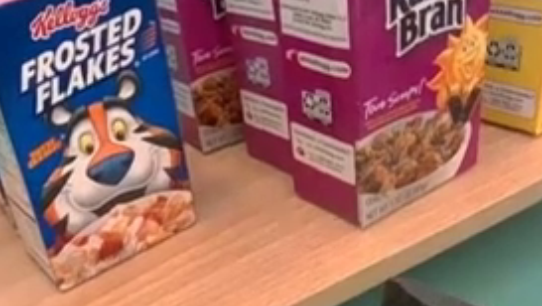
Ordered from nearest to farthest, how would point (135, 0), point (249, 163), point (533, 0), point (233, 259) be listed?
point (135, 0), point (233, 259), point (533, 0), point (249, 163)

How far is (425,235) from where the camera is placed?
0.27 metres

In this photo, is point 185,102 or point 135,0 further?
point 185,102

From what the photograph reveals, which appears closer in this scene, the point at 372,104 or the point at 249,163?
the point at 372,104

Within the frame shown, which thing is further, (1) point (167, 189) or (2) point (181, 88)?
(2) point (181, 88)

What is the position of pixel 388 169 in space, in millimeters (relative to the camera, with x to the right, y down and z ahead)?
(45, 7, 276)

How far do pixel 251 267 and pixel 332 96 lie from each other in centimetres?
7.4

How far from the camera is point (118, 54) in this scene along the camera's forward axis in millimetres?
243

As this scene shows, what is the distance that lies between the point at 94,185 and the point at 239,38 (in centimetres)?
10.0

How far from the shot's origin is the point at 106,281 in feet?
0.85

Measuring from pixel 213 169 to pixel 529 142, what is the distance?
14.6 cm

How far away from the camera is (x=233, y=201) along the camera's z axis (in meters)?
0.31

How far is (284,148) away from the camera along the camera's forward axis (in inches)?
12.14

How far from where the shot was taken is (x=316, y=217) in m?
0.29

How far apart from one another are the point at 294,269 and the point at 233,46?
4.47 inches

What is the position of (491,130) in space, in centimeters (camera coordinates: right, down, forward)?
(10.3, -1.0, 34.1)

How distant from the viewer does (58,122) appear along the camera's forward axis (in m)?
0.23

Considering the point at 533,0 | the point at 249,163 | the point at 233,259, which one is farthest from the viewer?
the point at 249,163

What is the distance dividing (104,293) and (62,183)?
0.05 m

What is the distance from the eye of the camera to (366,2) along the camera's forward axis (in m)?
0.24

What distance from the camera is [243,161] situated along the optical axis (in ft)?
1.10

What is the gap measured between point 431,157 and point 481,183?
1.09 inches

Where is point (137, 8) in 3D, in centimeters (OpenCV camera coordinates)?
(-5.0, -5.4, 24.3)
